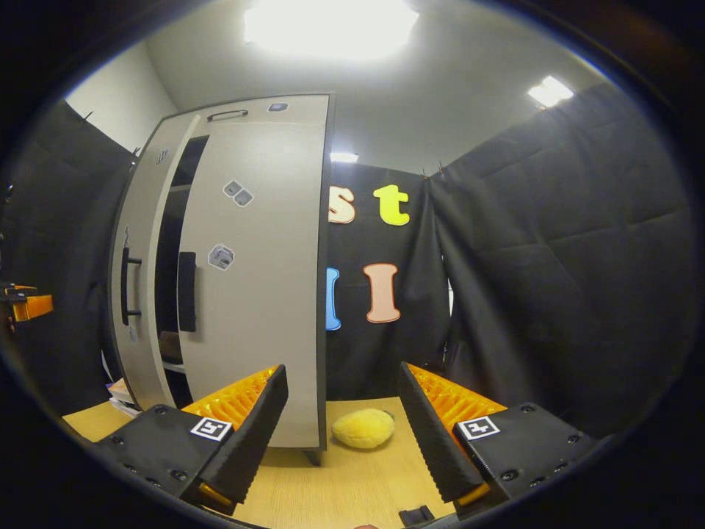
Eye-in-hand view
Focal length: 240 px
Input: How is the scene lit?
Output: It is brightly lit by white ceiling lights, with the largest one washed out to plain white.
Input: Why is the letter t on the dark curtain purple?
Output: The letter t isn't purple; it is bright yellow-green.
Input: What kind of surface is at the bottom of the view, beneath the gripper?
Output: A light wood-look surface
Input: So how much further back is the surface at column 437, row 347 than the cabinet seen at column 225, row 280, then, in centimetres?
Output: About 67 cm.
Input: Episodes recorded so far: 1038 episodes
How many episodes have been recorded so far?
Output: So far, 1038 episodes have been recorded.
